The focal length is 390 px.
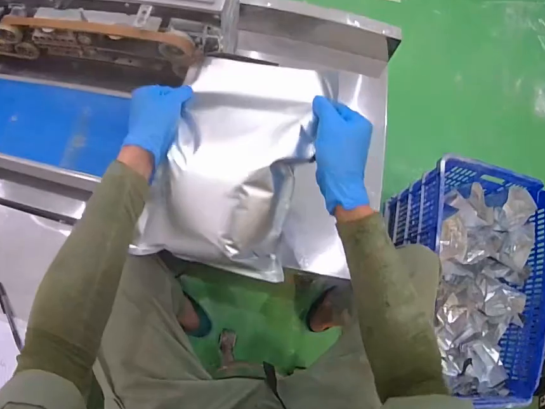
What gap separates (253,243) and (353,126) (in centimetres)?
18.9

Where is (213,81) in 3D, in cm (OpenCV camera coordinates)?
(-7.9, -16.9, 51.7)

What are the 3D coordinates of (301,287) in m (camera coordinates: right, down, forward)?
(0.084, 0.233, 1.094)

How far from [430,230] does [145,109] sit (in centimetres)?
72.8

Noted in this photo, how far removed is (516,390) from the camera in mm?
821

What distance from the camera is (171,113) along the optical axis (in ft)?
1.521

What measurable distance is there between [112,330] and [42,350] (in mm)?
224

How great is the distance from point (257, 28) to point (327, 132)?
523mm

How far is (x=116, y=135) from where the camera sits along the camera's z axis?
53.1 centimetres

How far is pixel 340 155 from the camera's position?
446 millimetres

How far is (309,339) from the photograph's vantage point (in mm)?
1093

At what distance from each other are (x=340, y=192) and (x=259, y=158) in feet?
0.334

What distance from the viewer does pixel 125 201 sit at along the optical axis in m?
0.406

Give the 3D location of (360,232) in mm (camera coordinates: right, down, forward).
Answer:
(99, 32, 432)

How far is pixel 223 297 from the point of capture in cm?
104.5

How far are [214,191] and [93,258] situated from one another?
0.159 m

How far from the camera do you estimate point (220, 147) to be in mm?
456

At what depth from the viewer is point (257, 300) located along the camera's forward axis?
41.59 inches
